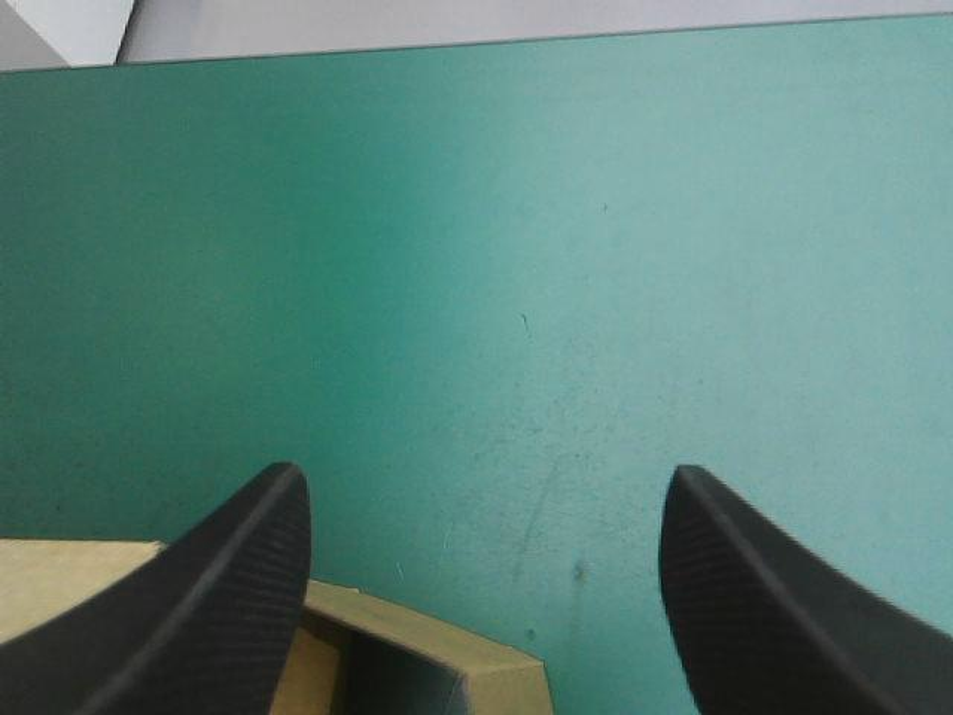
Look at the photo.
The approach depth from the fingertips to the teal-green cover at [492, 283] is about 33.1 centimeters.
The left/right gap between the gripper fingers and the teal-green cover measures 0.8 centimeters to the right.
